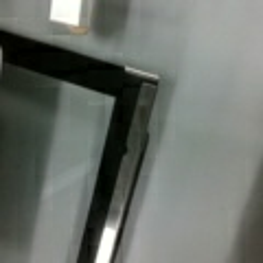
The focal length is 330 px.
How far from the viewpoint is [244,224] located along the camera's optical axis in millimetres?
324

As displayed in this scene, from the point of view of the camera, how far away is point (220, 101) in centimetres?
29.2

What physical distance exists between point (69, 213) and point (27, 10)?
19.7 cm

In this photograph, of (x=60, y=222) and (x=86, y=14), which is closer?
(x=86, y=14)

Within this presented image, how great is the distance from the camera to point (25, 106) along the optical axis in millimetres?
316

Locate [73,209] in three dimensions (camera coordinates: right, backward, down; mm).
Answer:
(-71, -343, 70)

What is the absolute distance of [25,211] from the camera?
1.147ft

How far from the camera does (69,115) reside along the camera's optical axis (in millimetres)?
314

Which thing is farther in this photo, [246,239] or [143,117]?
[246,239]

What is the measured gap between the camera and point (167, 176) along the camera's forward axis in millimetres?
321

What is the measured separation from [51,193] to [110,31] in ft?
0.561

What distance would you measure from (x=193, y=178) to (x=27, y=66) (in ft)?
0.582

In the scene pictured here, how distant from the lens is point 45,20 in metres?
0.291

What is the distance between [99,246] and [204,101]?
0.156 m

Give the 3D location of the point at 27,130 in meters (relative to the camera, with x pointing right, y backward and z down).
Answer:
(-0.111, -0.323, -0.011)

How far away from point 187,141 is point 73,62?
12.4cm

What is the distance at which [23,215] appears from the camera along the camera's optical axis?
1.153 feet

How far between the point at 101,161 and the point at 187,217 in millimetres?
116

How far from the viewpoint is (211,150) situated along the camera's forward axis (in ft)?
1.005

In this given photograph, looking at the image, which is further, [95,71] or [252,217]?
[252,217]

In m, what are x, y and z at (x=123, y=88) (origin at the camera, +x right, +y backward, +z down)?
(-0.014, -0.251, -0.040)
